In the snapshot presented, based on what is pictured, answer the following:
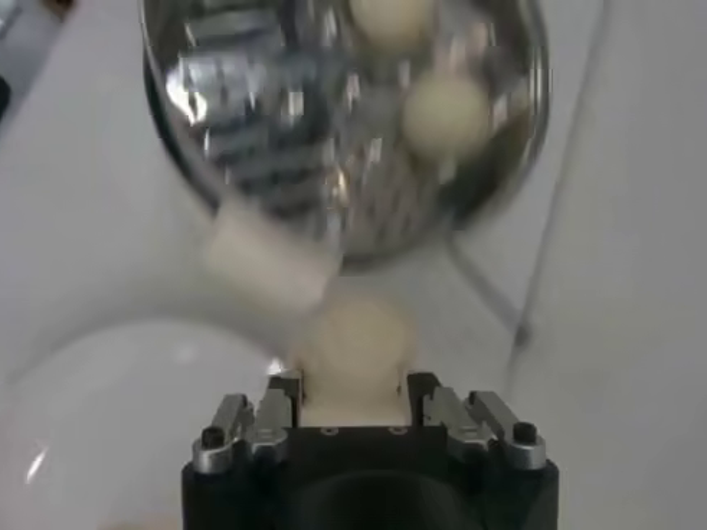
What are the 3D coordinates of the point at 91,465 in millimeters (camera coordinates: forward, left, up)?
(411, 237, -181)

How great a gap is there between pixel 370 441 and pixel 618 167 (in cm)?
66.6

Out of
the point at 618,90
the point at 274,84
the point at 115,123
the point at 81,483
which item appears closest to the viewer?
the point at 274,84

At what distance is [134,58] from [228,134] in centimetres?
21.9

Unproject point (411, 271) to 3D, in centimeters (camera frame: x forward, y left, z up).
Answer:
(55.2, -6.6, -0.8)

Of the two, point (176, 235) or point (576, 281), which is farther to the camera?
point (576, 281)

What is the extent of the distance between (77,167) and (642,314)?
0.713m

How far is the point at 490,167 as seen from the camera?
380 millimetres

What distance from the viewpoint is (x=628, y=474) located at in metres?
0.619

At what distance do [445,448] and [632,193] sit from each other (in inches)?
25.97

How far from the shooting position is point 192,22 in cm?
35.0

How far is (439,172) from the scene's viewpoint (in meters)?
0.399

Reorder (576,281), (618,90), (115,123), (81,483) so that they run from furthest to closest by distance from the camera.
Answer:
(618,90)
(576,281)
(115,123)
(81,483)

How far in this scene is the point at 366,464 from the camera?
0.144m

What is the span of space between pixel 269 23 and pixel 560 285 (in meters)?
0.468

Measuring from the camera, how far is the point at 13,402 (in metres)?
0.385

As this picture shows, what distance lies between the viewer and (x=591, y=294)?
635mm

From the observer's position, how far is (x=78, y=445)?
408 millimetres

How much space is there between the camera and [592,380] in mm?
618

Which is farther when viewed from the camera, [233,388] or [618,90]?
[618,90]

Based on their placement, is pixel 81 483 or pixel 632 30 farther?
pixel 632 30

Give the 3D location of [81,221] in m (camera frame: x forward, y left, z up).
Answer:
(0.440, 0.260, 0.042)

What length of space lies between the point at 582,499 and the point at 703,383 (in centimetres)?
25.6
